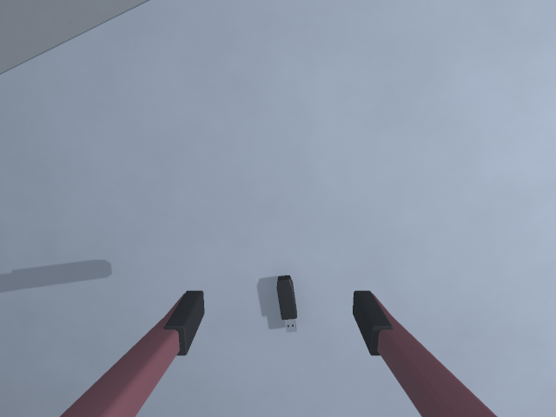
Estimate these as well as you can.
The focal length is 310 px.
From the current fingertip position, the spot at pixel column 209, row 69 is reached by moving 0.048 meters left, 0.121 meters up and 0.102 meters forward.
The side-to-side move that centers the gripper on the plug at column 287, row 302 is 0.007 meters right.
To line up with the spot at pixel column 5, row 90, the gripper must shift left.
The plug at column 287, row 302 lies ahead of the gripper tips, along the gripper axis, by 0.088 meters.
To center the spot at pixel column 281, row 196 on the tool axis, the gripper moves 0.002 meters right and 0.032 meters up.
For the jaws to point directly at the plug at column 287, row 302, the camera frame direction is down.
